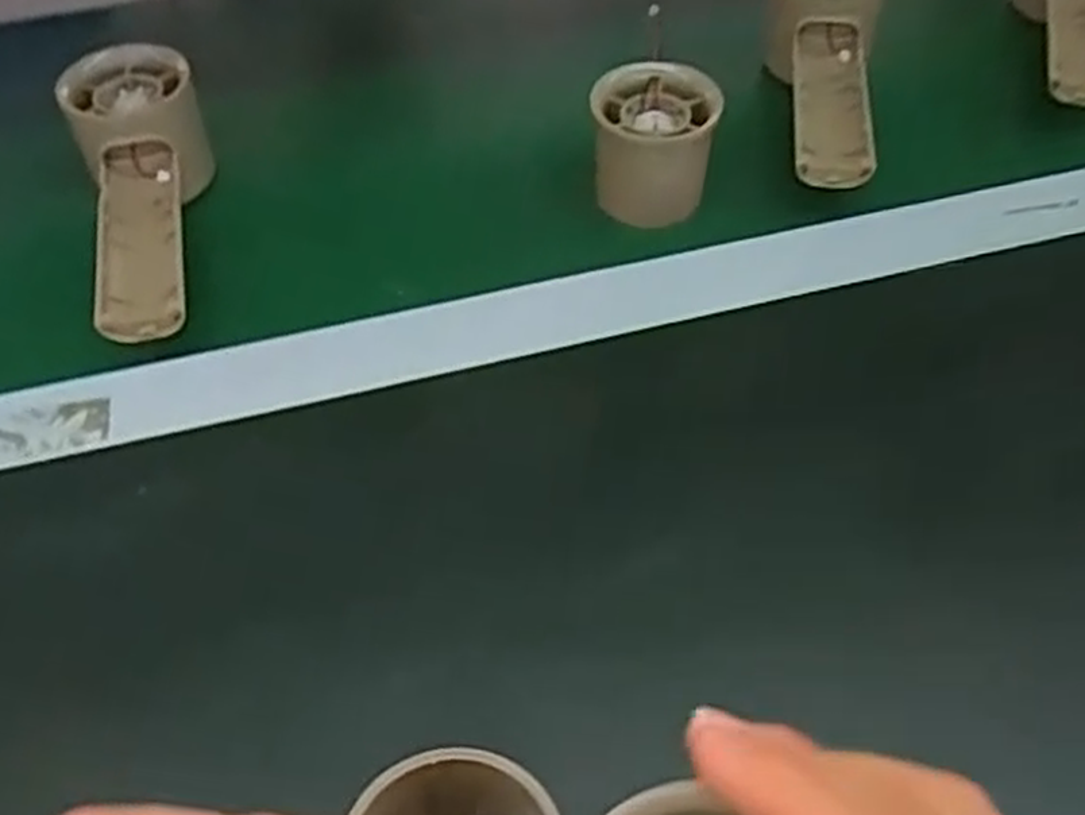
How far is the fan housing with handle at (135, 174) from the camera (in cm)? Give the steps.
Edge pixels: (121, 44), (169, 337)
Physical span: about 12.8 cm
Apparent span = sqrt((169 - 121)^2 + (337 - 44)^2) = 297 px
Focal length: about 1050 px
Distance from the camera = focal length * physical span / apparent span = 1050 * 12.8 / 297 = 45.3 cm
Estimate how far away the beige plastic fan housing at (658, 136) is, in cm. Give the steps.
Edge pixels: (656, 60), (656, 228)
Physical span: about 7.6 cm
Apparent span = 228 - 60 = 168 px
Distance from the camera = focal length * physical span / apparent span = 1050 * 7.6 / 168 = 47.5 cm
